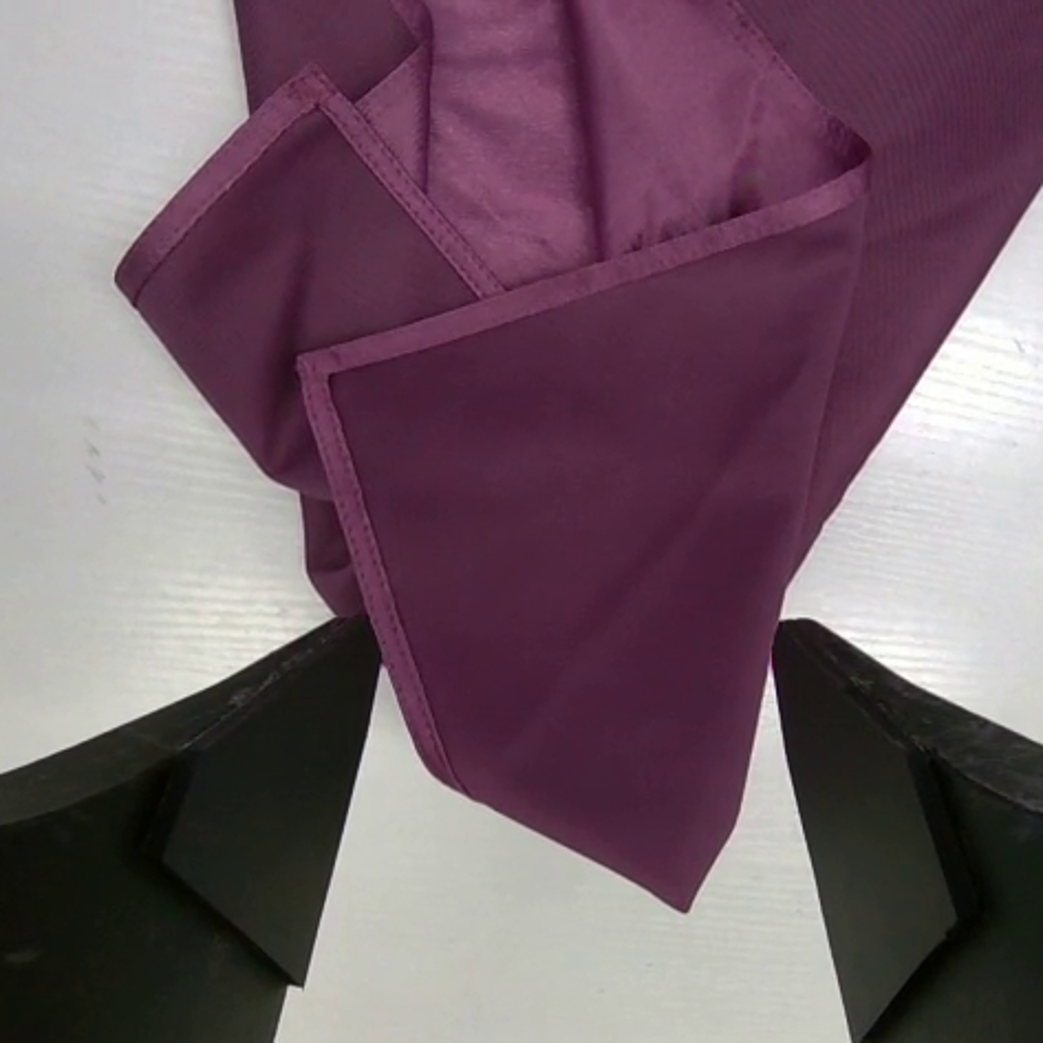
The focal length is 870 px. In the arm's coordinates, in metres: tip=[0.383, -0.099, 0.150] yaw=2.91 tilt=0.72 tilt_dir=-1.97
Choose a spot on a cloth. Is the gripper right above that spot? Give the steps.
Cloth: pixel (572, 292)
Where the gripper would land: (533, 534)
Error right in the picture ≈ 0.014 m
Error up in the picture ≈ 0.069 m
Picture right, in the arm's axes = (cos(yaw), sin(yaw)) = (cos(2.91), sin(2.91)) = (-0.973, 0.230)
Picture up, in the arm's axes = (-sin(yaw), cos(yaw)) = (-0.230, -0.973)
Move = error right · picture right + error up · picture up = 0.014 · (-0.973, 0.230) + 0.069 · (-0.230, -0.973) = (-0.029, -0.064) m
Target = tip + move = (0.383, -0.099) + (-0.029, -0.064) = (0.354, -0.163) m
Length of the move = √((-0.029)² + (-0.064)²) = 0.070 m
Lined up (within 0.02 m)? 0.070 ≥ 0.02, so no
